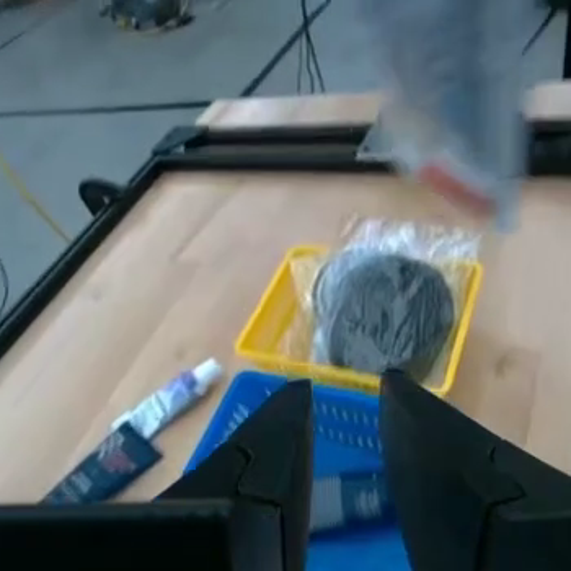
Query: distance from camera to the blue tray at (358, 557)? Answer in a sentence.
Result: From where the picture was taken, the blue tray is about 31.2 centimetres away.
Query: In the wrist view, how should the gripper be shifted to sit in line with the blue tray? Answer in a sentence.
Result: Lining the jaws up with the blue tray requires a translation of 2.9 centimetres right and 19.5 centimetres down.
